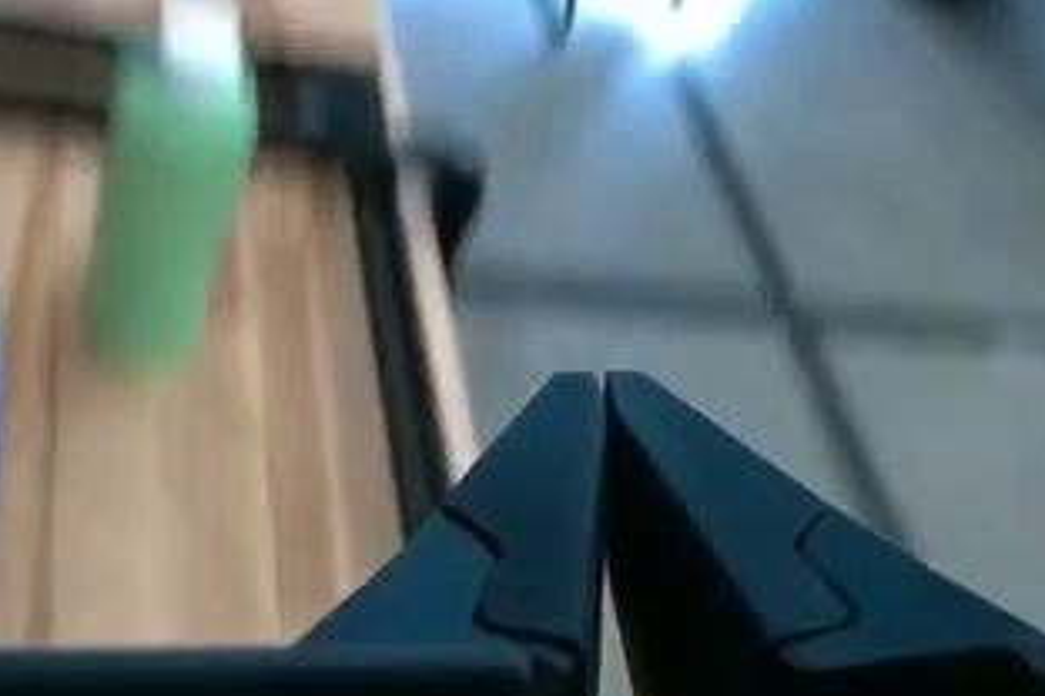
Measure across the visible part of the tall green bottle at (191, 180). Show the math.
Physical size ≈ 4.9 cm
Opposite edges: (104, 169), (244, 188)
Apparent size = sqrt((244 - 104)^2 + (188 - 169)^2) = 141 px
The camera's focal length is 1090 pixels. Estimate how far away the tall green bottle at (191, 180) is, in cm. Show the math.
Depth = focal length * physical size / apparent size = 1090 * 4.9 / 141 = 37.9 cm
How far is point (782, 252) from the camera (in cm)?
213.5
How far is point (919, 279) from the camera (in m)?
2.26
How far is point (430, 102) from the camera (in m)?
2.05
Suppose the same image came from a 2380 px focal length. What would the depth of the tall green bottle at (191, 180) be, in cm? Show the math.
Depth = focal length * physical size / apparent size = 2380 * 4.9 / 141 = 82.7 cm
